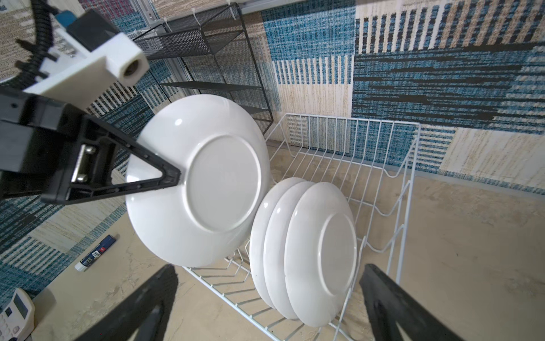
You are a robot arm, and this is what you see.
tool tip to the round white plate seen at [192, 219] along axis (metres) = 0.100
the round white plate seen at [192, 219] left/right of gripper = left
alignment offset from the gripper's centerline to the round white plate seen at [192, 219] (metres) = left: 0.081 / down: 0.051
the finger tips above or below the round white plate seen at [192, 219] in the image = below
